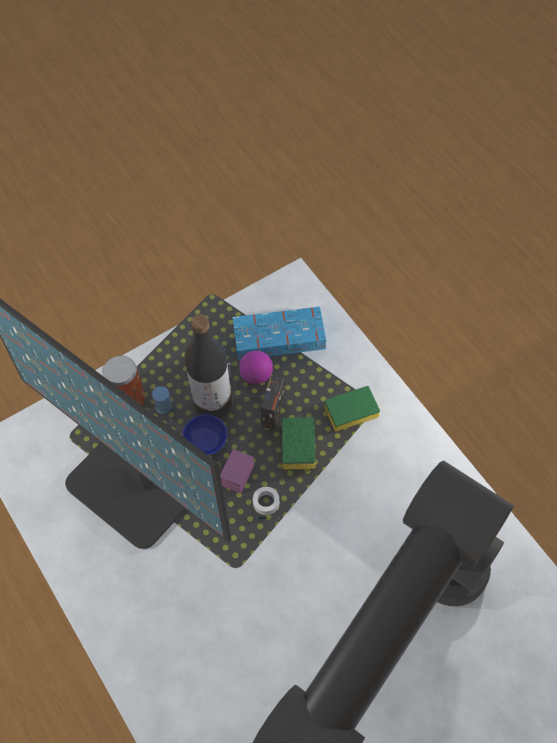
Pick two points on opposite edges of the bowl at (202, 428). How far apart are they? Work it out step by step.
True span ≈ 8.1 cm
Opposite edges: (190, 419), (223, 444)
Span in pixels = √((223 − 190)² + (444 − 419)²) = 41 px
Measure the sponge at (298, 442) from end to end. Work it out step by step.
True span ≈ 9.9 cm
Opposite edges: (298, 418), (298, 468)
Span in pixels = 468 − 418 = 50 px
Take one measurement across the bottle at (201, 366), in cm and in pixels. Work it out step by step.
True span ≈ 7.2 cm
Opposite edges: (187, 369), (226, 363)
Span in pixels = √((226 − 187)² + (369 − 363)²) = 39 px
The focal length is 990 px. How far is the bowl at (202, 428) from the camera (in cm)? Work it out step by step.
Distance = focal length × true span / span in pixels = 990 × 8.1 / 41 = 195.6 cm
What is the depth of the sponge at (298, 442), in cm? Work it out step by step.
Distance = focal length × true span / span in pixels = 990 × 9.9 / 50 = 196.0 cm
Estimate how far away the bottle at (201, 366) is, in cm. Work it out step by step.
Distance = focal length × true span / span in pixels = 990 × 7.2 / 39 = 182.8 cm
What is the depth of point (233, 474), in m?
1.85
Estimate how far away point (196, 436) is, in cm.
193.0
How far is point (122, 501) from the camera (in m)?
1.86
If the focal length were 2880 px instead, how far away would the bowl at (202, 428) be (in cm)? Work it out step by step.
Distance = focal length × true span / span in pixels = 2880 × 8.1 / 41 = 569.0 cm
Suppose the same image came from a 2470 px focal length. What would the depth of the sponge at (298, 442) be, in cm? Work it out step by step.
Distance = focal length × true span / span in pixels = 2470 × 9.9 / 50 = 489.1 cm
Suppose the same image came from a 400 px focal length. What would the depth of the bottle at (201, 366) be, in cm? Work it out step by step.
Distance = focal length × true span / span in pixels = 400 × 7.2 / 39 = 73.8 cm
